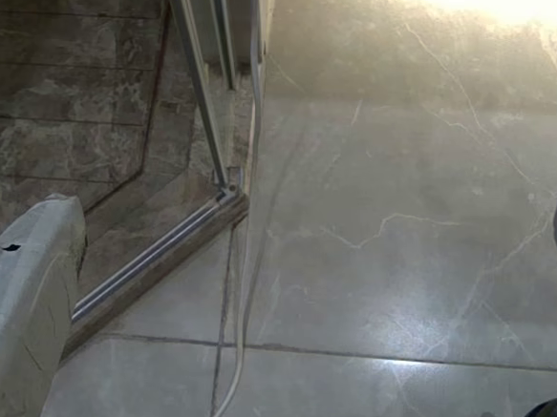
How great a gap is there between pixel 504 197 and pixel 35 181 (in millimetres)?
557

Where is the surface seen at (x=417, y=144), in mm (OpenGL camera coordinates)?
(167, 77, -773)

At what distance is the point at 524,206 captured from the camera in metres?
0.75

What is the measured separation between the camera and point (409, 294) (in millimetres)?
707

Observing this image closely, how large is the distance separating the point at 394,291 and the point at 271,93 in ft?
0.96

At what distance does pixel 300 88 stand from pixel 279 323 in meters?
0.30

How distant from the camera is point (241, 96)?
75.1 cm

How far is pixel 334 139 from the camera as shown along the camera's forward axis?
0.77 m

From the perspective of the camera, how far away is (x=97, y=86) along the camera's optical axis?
0.78m

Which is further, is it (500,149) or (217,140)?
(500,149)

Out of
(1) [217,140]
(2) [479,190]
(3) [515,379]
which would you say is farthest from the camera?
(2) [479,190]

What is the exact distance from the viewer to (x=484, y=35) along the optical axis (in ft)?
2.72

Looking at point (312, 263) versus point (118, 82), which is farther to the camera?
point (118, 82)

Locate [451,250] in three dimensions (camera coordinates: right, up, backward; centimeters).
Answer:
(19.8, -5.0, -72.6)

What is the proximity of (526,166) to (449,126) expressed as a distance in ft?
0.34

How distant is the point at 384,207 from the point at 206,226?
212 mm

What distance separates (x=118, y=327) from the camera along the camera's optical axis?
0.69m

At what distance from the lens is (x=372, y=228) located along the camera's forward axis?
2.408ft

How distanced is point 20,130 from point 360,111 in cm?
41.8

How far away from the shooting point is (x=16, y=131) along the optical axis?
751 millimetres

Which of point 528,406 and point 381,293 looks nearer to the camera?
point 528,406

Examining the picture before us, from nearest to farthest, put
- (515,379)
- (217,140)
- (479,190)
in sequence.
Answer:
1. (217,140)
2. (515,379)
3. (479,190)

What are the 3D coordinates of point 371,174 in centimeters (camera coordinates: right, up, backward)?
(10.9, 4.0, -75.8)
